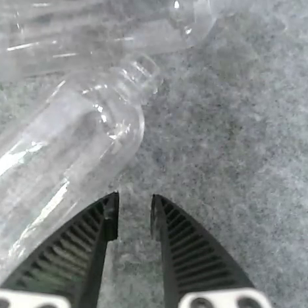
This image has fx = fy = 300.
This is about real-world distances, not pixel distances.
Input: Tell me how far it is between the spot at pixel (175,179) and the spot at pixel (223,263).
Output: Around 55 millimeters, point to point.
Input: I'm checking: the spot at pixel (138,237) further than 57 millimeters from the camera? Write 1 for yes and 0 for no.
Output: 1
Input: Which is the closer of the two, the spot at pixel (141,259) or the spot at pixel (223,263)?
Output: The spot at pixel (223,263) is nearer the lens.
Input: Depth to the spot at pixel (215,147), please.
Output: Looks like 142 millimeters.
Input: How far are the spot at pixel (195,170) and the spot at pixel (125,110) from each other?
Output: It comes to 44 millimeters.
